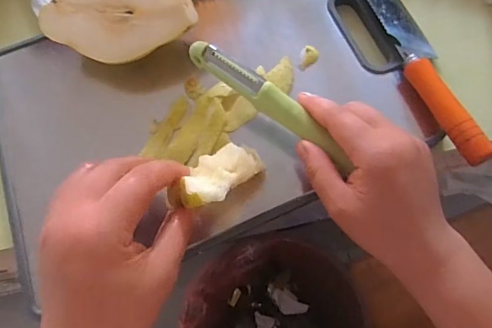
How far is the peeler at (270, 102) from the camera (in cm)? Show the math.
Edges: (192, 44), (353, 166)
True span ≈ 15.3 cm
Span in the image = √((353 - 192)² + (166 - 44)²) = 202 px
Focal length ≈ 420 px
Distance from the camera = focal length × true span / span in the image = 420 × 15.3 / 202 = 31.8 cm
